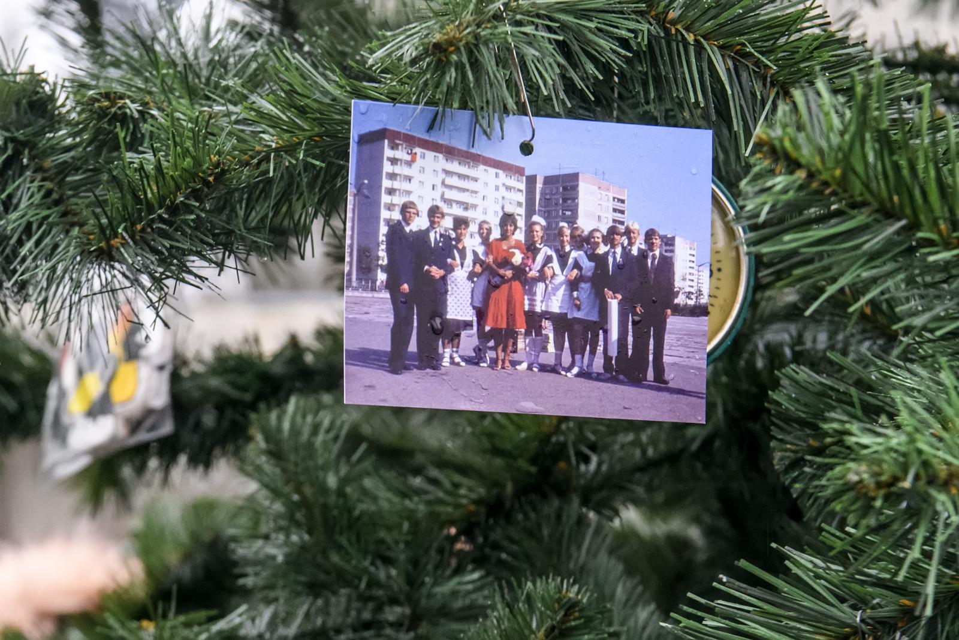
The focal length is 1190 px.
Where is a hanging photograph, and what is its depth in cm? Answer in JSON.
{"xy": [525, 265], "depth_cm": 48.1}
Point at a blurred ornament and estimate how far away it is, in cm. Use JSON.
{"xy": [726, 275], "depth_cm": 53.7}
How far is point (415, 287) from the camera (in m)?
0.48
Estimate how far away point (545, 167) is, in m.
0.49
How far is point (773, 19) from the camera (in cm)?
47.1
